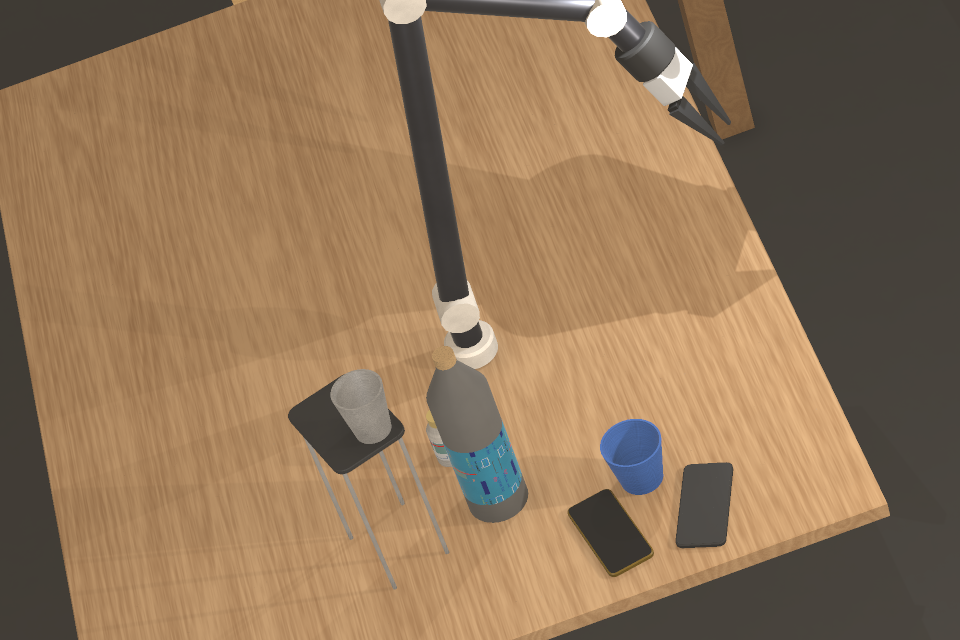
Question: Depth to the cup near (363, 405), please.
(A) 7.43 meters (B) 14.59 meters (C) 3.79 meters
Answer: (C)

Question: Camera distance of the spot at (662, 605)?
(A) 2.46 meters (B) 9.27 meters (C) 4.77 meters
Answer: (C)

Question: Is the phone near (704, 505) at less than 2 meters from the camera?
(A) No (B) Yes
Answer: (A)

Question: From where the camera stands, is the spot at (465, 179) or the bottle near (475, 439) closer?
(A) the bottle near (475, 439) (B) the spot at (465, 179)
Answer: (A)

Question: For the log: distance between the bottle near (475, 439) and the spot at (458, 298)?
(A) 0.32 meters (B) 0.47 meters (C) 0.69 meters
Answer: (A)

